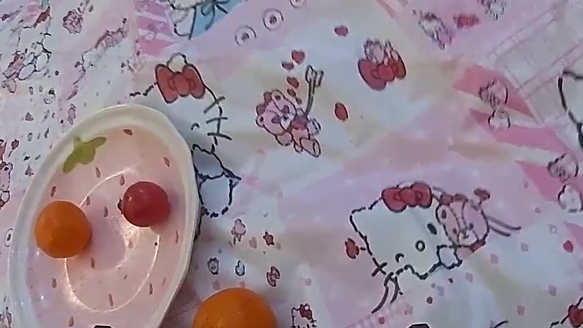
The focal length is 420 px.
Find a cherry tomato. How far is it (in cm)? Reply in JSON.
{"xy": [144, 202], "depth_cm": 25.8}
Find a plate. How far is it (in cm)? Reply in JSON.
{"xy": [122, 284], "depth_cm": 27.8}
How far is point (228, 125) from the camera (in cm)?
25.4
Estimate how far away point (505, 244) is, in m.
0.15
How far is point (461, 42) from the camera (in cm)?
18.3
